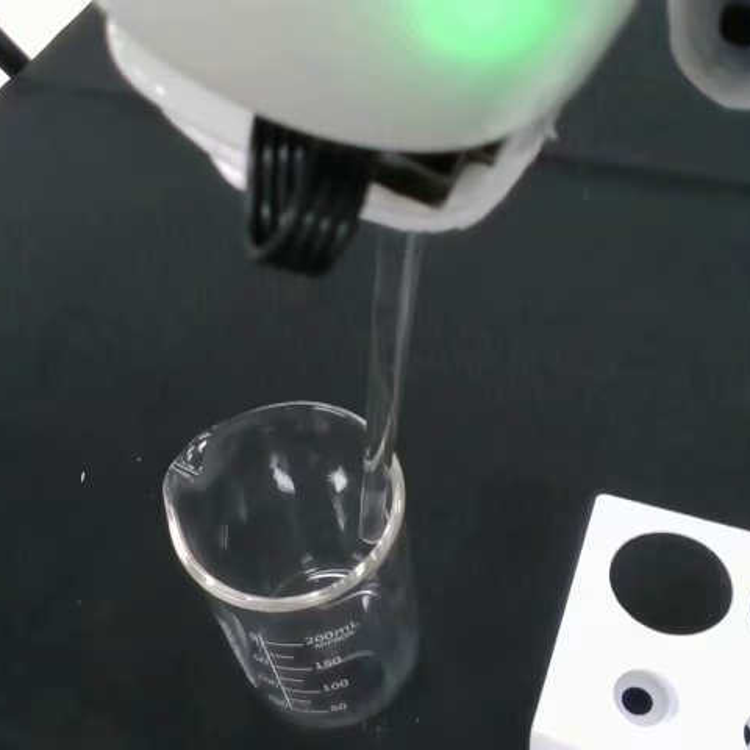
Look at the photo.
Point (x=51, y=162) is 0.00 metres above the table.
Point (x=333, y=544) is 0.04 metres above the table.
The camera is 0.32 metres above the table.
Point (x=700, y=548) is 0.08 metres above the table.
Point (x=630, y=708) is 0.08 metres above the table.
